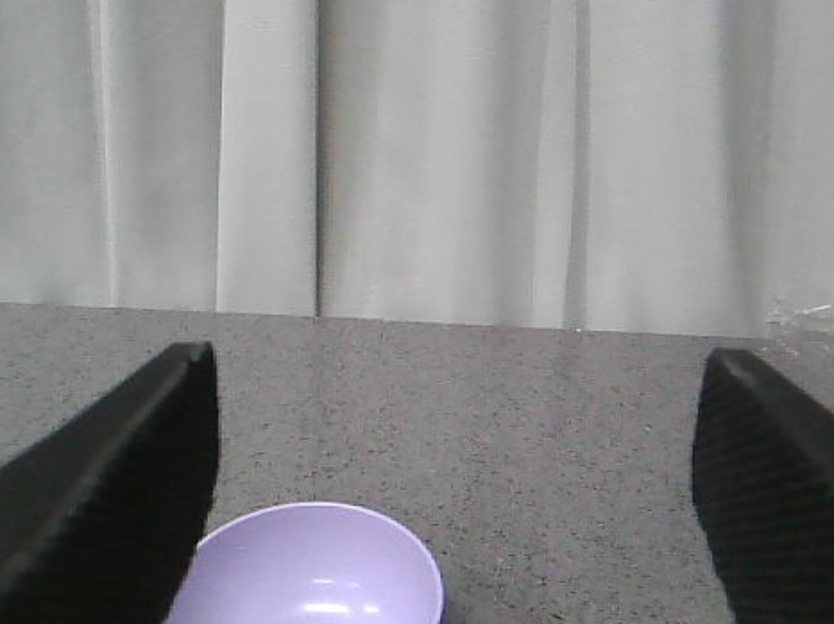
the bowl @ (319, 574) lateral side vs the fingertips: Left
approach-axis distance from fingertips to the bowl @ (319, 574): 11 inches
